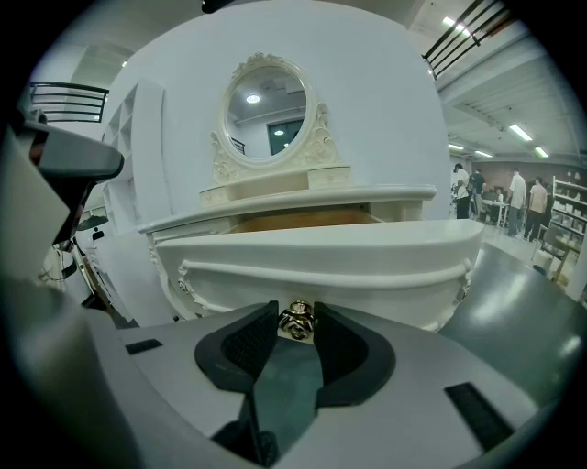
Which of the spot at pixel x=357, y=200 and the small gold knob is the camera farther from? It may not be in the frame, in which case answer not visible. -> the spot at pixel x=357, y=200
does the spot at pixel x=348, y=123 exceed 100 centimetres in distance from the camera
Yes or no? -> no
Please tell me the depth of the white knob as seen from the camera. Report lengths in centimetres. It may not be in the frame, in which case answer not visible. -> not visible
